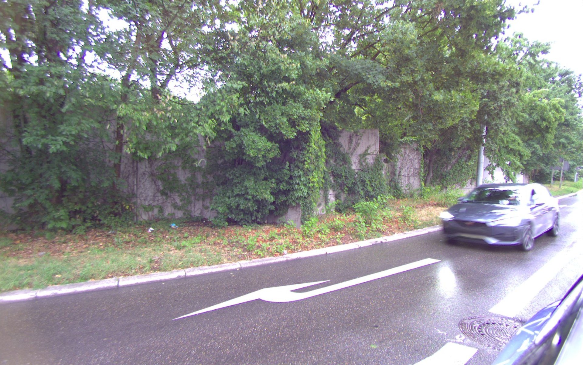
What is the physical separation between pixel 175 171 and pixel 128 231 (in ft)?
8.56

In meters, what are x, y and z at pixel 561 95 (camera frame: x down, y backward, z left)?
(-7.31, -27.43, -24.92)

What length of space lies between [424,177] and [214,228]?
1181cm

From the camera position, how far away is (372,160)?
39.4ft

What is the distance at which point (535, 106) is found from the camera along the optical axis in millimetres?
24511

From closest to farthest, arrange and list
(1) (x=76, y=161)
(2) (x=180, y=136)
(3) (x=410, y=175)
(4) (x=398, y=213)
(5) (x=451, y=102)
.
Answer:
(2) (x=180, y=136)
(1) (x=76, y=161)
(5) (x=451, y=102)
(4) (x=398, y=213)
(3) (x=410, y=175)

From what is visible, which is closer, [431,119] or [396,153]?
[431,119]

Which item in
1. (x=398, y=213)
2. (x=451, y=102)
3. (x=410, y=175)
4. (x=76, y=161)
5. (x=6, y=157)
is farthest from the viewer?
(x=410, y=175)

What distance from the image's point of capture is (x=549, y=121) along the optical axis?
74.6 ft

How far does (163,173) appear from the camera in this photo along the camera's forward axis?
9.12m

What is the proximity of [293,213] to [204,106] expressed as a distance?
152 inches

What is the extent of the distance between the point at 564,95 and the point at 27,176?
3802 cm

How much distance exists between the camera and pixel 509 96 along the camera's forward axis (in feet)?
49.6

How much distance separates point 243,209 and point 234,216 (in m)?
0.41

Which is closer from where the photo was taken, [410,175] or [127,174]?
[127,174]

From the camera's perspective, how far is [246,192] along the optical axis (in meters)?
7.70

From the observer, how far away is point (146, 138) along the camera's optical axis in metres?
7.86

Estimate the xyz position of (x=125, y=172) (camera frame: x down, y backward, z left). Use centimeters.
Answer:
(-18, -861, 463)

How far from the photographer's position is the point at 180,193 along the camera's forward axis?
31.1ft

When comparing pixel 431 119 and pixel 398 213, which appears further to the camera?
pixel 398 213

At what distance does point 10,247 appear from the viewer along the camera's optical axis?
19.0ft

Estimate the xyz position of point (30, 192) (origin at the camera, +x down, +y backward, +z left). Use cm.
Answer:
(26, -605, 515)

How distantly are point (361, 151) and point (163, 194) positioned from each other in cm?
750
